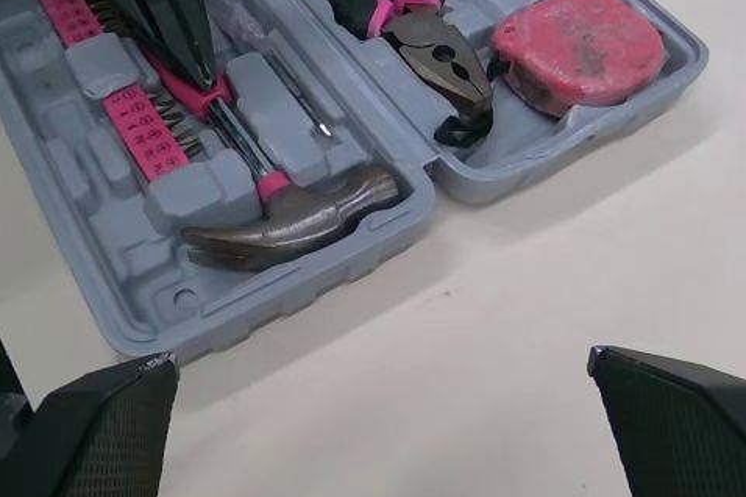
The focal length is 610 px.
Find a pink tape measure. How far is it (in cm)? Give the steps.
Pixel: (579, 42)
Edge pixels: (508, 83), (647, 21)
Span in pixels = sqrt((647 - 508)**2 + (83 - 21)**2) = 152 px
Actual span ~ 6.1 cm
Depth = focal length * actual span / span in pixels = 610 * 6.1 / 152 = 24.5 cm
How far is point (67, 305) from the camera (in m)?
0.212
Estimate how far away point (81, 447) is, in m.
0.066
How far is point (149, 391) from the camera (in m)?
0.088
